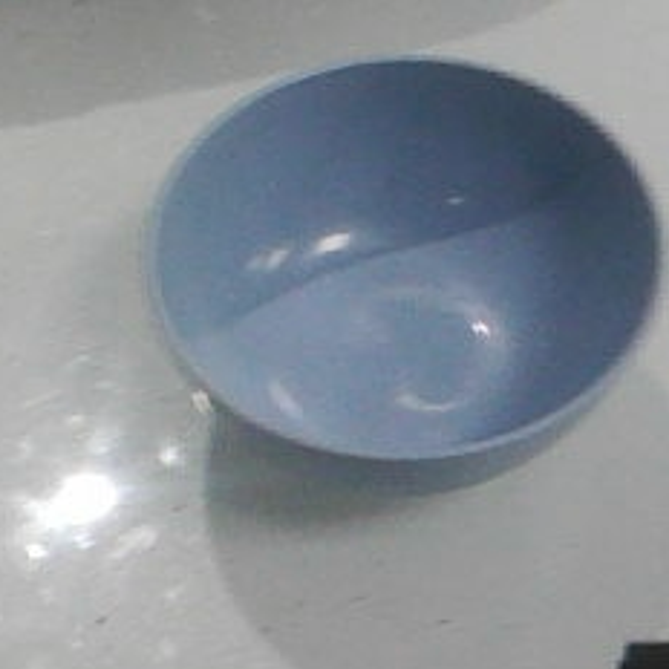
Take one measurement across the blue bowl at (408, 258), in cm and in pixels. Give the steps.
Real span ~ 13.2 cm
Edges: (151, 260), (658, 260)
Span in the image = 658 - 151 = 507 px
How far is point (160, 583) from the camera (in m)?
0.380
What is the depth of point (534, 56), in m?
0.484
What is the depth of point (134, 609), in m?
0.376
